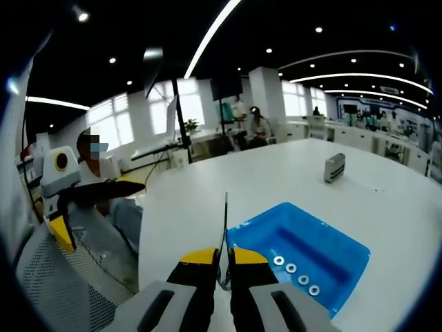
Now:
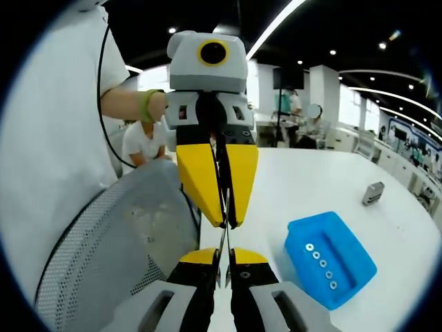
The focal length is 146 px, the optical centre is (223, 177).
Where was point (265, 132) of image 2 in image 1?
[216, 145]
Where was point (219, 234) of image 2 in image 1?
[157, 262]
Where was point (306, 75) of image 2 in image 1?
[244, 80]
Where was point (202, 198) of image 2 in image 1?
moved
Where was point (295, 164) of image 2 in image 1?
[239, 167]
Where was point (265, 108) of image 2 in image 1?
[211, 121]
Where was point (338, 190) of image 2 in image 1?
[293, 178]
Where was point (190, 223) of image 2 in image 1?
[127, 255]
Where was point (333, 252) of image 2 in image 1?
[302, 249]
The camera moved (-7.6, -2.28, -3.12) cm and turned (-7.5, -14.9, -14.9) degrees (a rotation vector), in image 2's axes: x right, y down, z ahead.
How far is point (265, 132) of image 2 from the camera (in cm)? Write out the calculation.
Same point in image 1: (216, 145)
Lens distortion: small
Without the rotation = (216, 145) rotated by (7.5, 14.9, 14.9) degrees = (266, 127)
Parallax in y = 127 - 132 = -5 px, too small to triangulate
Depth ≈ 267.6 cm
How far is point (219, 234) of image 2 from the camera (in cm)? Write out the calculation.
Same point in image 1: (157, 262)
Lens distortion: too large to triangulate
Depth ≈ 26.7 cm
